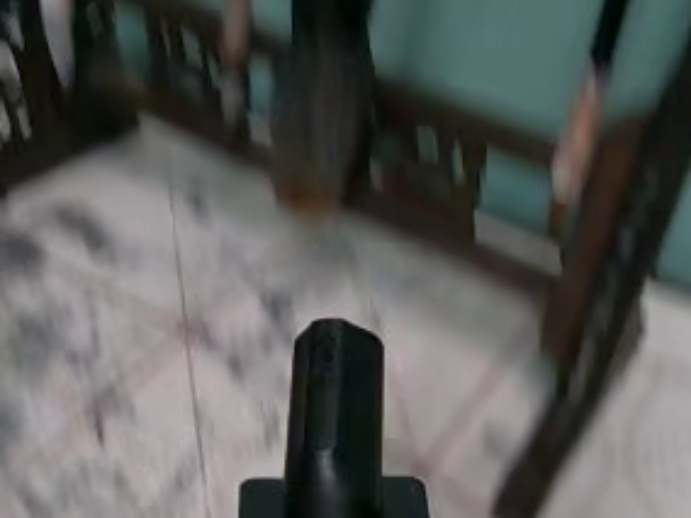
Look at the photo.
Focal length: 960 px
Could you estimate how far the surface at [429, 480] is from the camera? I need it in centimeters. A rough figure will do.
The surface at [429, 480] is at a depth of 27 centimetres.
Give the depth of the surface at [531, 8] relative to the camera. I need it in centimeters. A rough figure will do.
The estimated depth of the surface at [531, 8] from the camera is 39 centimetres.
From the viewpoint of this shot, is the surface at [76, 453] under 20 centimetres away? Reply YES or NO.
NO.
